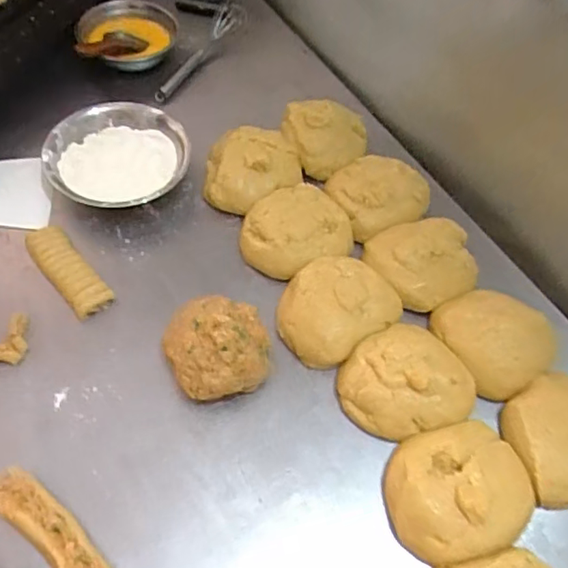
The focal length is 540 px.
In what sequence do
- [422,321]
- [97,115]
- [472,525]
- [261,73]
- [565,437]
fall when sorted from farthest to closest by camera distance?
[261,73] → [97,115] → [422,321] → [565,437] → [472,525]

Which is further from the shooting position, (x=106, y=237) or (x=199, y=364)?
(x=106, y=237)

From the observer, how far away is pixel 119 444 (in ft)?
1.937

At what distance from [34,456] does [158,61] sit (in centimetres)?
62.5

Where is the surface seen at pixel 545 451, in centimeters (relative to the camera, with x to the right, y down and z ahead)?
(27.8, 17.8, 57.8)

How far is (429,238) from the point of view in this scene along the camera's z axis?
27.96 inches

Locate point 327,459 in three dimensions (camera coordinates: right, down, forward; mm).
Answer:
(48, 194, 601)

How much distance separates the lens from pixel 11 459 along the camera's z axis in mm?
573

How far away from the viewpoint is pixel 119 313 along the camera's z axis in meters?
0.667

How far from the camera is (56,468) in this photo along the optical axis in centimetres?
56.8

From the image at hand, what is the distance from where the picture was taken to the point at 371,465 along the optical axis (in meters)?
0.605

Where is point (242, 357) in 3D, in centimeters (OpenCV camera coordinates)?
(-4.5, 7.9, 58.6)

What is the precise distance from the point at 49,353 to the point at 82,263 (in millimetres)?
117

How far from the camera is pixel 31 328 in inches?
25.29

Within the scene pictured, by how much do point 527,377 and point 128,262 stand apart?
1.680ft

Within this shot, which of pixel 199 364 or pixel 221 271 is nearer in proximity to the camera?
pixel 199 364

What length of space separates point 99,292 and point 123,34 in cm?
49.5

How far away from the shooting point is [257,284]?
2.345ft

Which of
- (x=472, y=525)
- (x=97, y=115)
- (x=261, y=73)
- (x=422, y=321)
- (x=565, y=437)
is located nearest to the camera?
(x=472, y=525)

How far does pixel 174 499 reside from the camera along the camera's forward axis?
0.565 m

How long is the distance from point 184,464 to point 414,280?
1.147 feet

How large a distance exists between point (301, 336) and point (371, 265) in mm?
134

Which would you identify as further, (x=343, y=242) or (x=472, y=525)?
(x=343, y=242)
